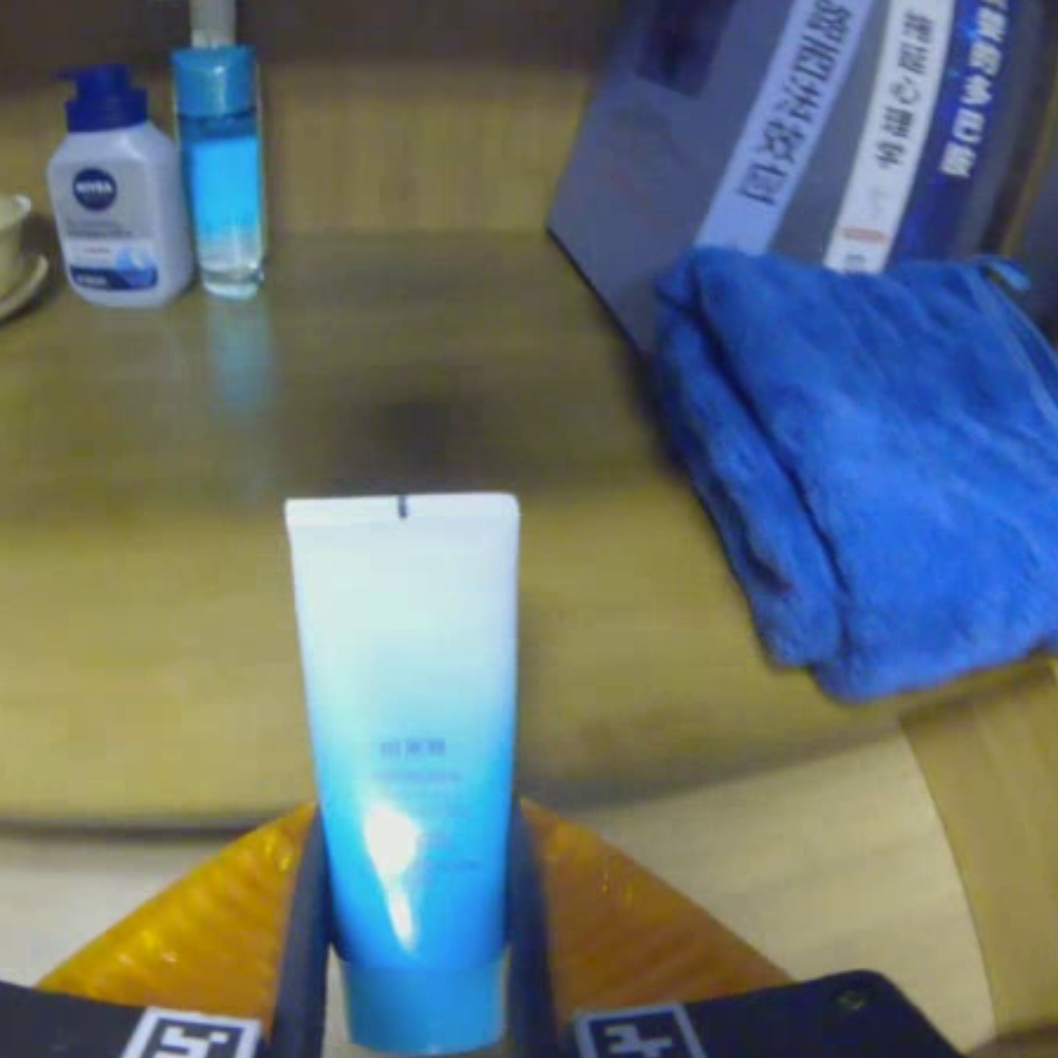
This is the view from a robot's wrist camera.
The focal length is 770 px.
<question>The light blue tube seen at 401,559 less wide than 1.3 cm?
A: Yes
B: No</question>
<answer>B: No</answer>
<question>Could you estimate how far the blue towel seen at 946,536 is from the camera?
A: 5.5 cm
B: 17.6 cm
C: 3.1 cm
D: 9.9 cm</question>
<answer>B: 17.6 cm</answer>
